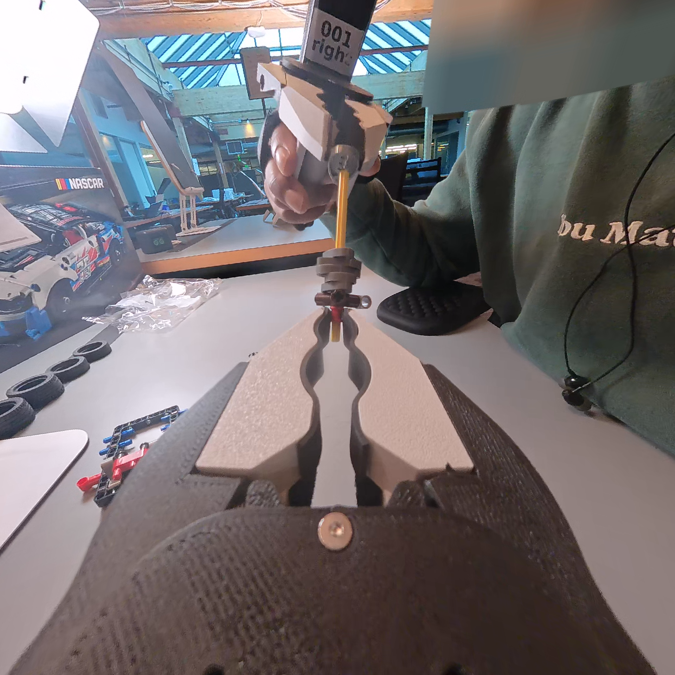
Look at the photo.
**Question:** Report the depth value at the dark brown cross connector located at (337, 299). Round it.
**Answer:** About 14 centimeters.

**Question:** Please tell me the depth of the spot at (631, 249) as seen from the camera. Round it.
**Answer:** About 20 centimeters.

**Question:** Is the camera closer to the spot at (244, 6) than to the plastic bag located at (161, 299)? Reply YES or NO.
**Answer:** NO.

